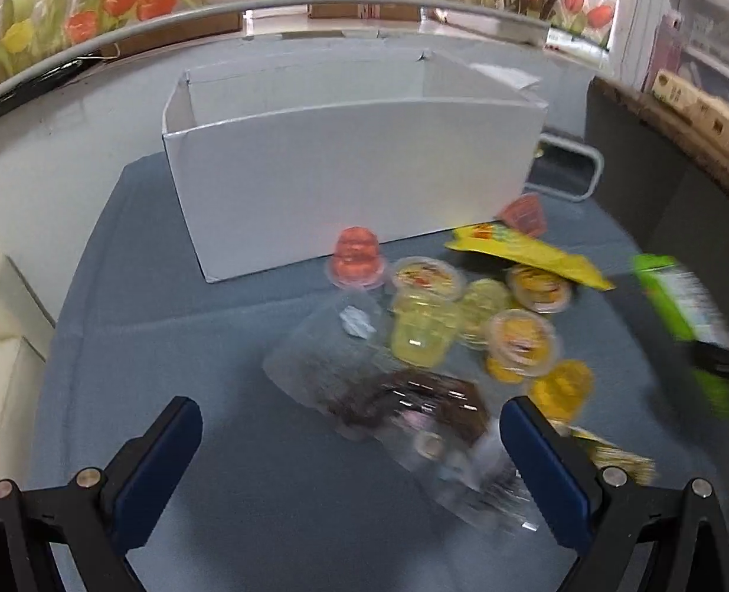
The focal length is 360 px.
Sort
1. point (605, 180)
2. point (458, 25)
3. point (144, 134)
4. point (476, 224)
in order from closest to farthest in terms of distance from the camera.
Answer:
point (476, 224) < point (144, 134) < point (458, 25) < point (605, 180)

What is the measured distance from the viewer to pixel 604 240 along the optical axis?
1.060 ft

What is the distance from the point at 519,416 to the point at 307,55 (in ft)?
1.27

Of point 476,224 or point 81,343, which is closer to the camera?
point 81,343

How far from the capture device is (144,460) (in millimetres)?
68

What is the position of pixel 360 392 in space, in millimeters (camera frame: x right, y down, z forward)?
(-2, 54, 199)

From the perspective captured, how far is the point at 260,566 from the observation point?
0.442 ft

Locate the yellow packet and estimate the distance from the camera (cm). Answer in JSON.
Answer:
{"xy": [532, 255], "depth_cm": 24.1}

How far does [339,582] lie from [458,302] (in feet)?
0.58

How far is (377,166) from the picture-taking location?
0.23 m

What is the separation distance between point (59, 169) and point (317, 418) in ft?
1.92

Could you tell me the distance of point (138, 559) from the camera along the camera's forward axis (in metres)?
0.12

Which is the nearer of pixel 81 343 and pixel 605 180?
pixel 81 343

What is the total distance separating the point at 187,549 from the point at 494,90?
419 mm

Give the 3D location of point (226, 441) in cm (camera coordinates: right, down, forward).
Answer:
(-7.5, 8.0, 17.8)

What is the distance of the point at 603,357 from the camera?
0.23 meters

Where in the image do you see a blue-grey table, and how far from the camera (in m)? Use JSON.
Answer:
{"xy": [254, 506], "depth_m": 0.156}

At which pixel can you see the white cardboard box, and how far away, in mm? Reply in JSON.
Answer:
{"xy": [349, 169], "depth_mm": 228}

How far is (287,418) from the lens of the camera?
0.19 metres

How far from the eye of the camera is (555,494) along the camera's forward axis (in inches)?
2.69
